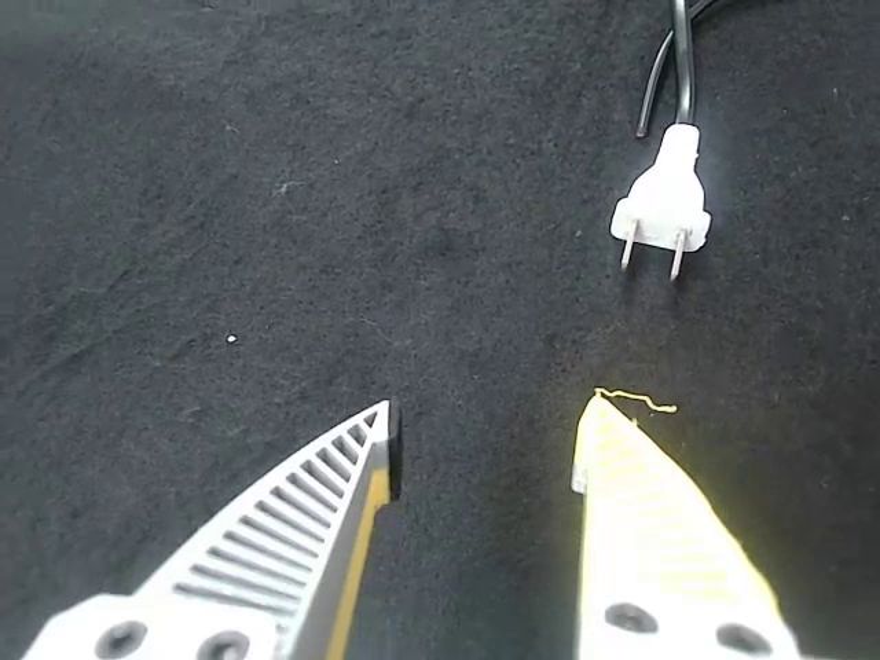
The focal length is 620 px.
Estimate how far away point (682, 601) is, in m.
0.08
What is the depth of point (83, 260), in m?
0.19
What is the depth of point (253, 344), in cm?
17.6
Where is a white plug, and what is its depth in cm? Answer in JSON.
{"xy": [662, 213], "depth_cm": 16.6}
